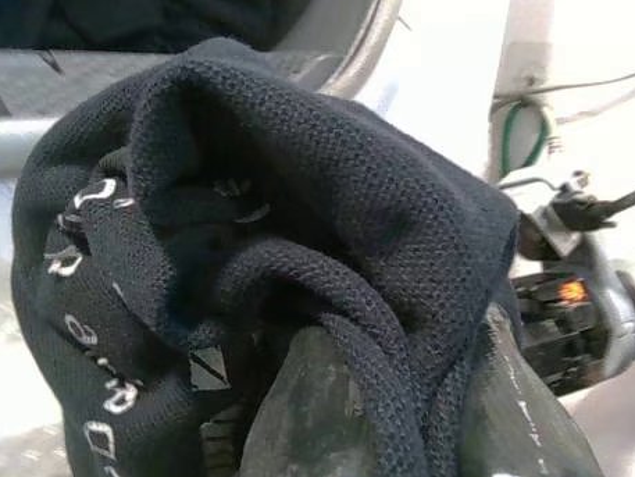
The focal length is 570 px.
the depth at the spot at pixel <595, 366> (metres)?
~0.255 m
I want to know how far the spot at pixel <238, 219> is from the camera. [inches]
~3.2 in
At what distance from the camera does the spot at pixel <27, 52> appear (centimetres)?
~26.7 cm
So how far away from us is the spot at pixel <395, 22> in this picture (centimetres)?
~30.2 cm
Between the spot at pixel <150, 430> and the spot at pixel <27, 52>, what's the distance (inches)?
~9.3 in
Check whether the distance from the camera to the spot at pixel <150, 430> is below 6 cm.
Nope
